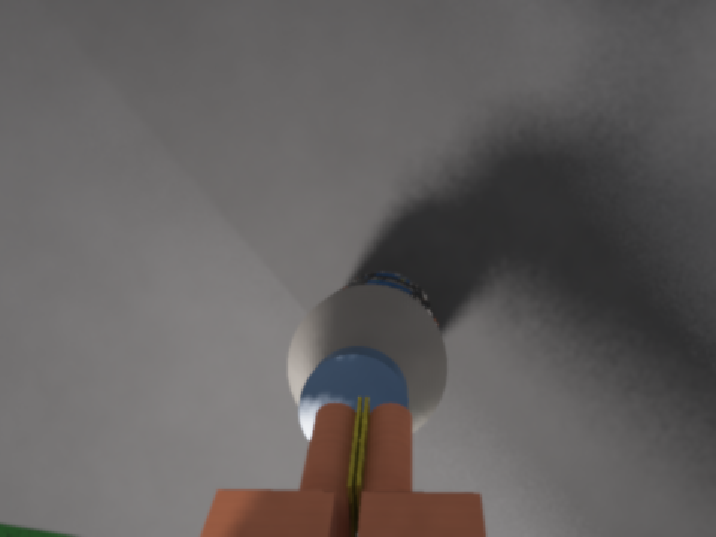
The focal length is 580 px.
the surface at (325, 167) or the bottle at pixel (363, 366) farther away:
surface at (325, 167)
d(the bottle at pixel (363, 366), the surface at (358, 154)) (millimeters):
194
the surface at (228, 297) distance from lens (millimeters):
339
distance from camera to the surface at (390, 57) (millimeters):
325
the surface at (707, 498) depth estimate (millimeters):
319
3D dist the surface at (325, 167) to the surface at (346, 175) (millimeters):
13
